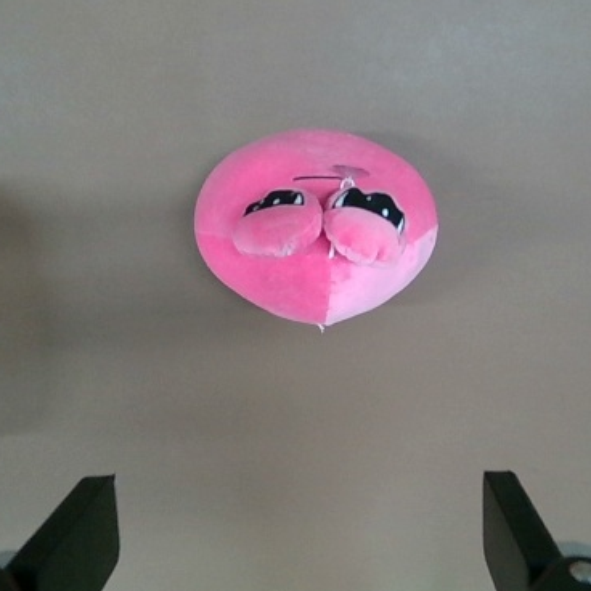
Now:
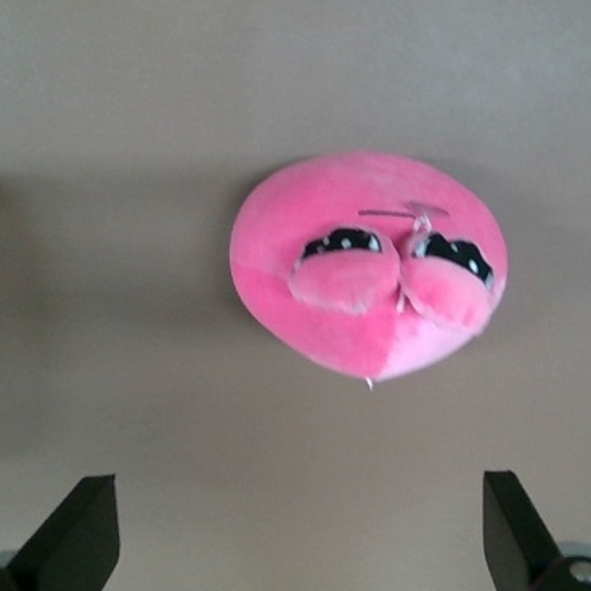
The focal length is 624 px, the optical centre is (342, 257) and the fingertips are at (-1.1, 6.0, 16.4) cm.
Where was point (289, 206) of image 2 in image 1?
[236, 179]
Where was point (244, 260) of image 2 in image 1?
[204, 230]
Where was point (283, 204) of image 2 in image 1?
[231, 178]
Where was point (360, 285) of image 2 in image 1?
[286, 232]
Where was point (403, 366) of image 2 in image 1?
[345, 308]
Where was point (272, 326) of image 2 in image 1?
[234, 285]
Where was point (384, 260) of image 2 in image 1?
[306, 211]
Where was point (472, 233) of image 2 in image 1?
[393, 188]
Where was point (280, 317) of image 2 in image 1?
[237, 275]
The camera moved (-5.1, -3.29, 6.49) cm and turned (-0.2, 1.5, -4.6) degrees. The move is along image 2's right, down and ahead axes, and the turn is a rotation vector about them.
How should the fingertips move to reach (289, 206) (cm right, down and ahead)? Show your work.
In image 1: (236, 179)
Lens distortion: small
Corrected for the turn = (236, 179) rotated by (0.2, -1.5, 4.6) degrees = (226, 167)
Disparity in x = 226 - 289 = -63 px
Pixels from centre = 226 - 342 = -116 px
Depth = (focal length * move right - pixels from centre * move ahead) / disparity = (624 * (-5.1) - (-116) * 6.49) / (-63) = (-3182.4 - (-752.84)) / (-63) = -2429.56 / (-63) = 38.6 cm
Right of the camera = (x - centre x) * depth / focal length = (289 - 342) * 38.6 / 624 = -3.3 cm
Down from the camera = (y - centre y) * depth / focal length = (206 - 257) * 38.6 / 624 = -3.2 cm
From the fingertips = (right, down, depth) - fingertips = (-3.3, -3.2, 38.6) - (-1.1, 6.0, 16.4) = (-2.2, -9.2, 22.2) cm
Between the fingers? no
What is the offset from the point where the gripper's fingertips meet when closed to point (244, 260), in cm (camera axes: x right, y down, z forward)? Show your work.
In image 1: (204, 230)
Lens distortion: small
Corrected for the turn = (204, 230) rotated by (0.2, -1.5, 4.6) degrees = (189, 216)
Disparity in x = 189 - 244 = -55 px
Pixels from centre = 189 - 342 = -153 px
Depth = (focal length * move right - pixels from centre * move ahead) / disparity = (624 * (-5.1) - (-153) * 6.49) / (-55) = (-3182.4 - (-992.97)) / (-55) = -2189.43 / (-55) = 39.8 cm
Right of the camera = (x - centre x) * depth / focal length = (244 - 342) * 39.8 / 624 = -6.3 cm
Down from the camera = (y - centre y) * depth / focal length = (260 - 257) * 39.8 / 624 = 0.2 cm
From the fingertips = (right, down, depth) - fingertips = (-6.3, 0.2, 39.8) - (-1.1, 6.0, 16.4) = (-5.2, -5.8, 23.4) cm
Between the fingers? no
